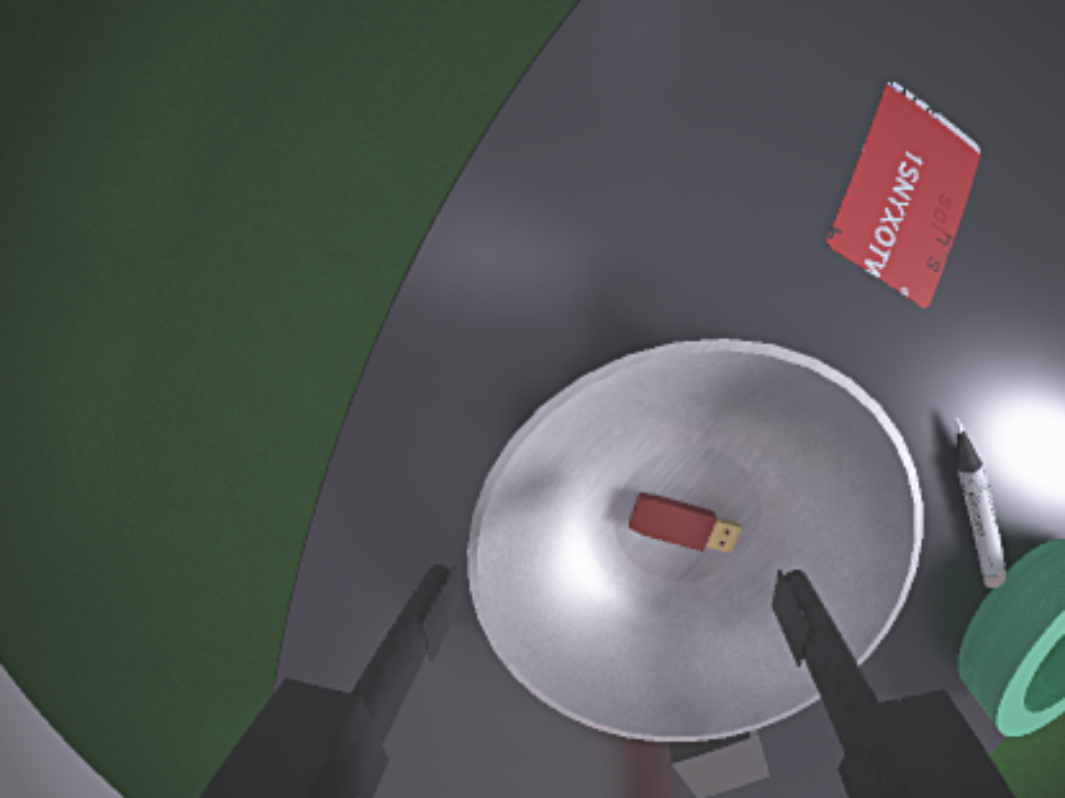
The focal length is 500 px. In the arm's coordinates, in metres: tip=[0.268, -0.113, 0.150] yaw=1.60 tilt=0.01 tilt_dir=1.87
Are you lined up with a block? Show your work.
Block: at (719, 763)
Where the gripper would land: (616, 502)
Gap right in the picture ≈ 0.050 m
Gap up in the picture ≈ -0.122 m
Picture right, in the arm's axes = (cos(yaw), sin(yaw)) = (cos(1.60), sin(1.60)) = (-0.029, 1.000)
Picture up, in the arm's axes = (-sin(yaw), cos(yaw)) = (-1.000, -0.029)
Move = gap right × picture right + gap up × picture up = 0.050 × (-0.029, 1.000) + (-0.122) × (-1.000, -0.029) = (0.121, 0.054) m
Goal = tip + move = (0.268, -0.113) + (0.121, 0.054) = (0.389, -0.059) m
Length of the move = √(0.121² + 0.054²) = 0.133 m
Lined up (within 0.02 m)? 0.133 ≥ 0.02, so no
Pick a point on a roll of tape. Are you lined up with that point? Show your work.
Roll of tape: at (1032, 627)
Where the gripper would land: (616, 502)
Gap right in the picture ≈ 0.213 m
Gap up in the picture ≈ -0.060 m
Picture right, in the arm's axes = (cos(yaw), sin(yaw)) = (cos(1.60), sin(1.60)) = (-0.029, 1.000)
Picture up, in the arm's axes = (-sin(yaw), cos(yaw)) = (-1.000, -0.029)
Move = gap right × picture right + gap up × picture up = 0.213 × (-0.029, 1.000) + (-0.060) × (-1.000, -0.029) = (0.054, 0.215) m
Goal = tip + move = (0.268, -0.113) + (0.054, 0.215) = (0.322, 0.102) m
Length of the move = √(0.054² + 0.215²) = 0.222 m
Lined up (within 0.02 m)? 0.222 ≥ 0.02, so no
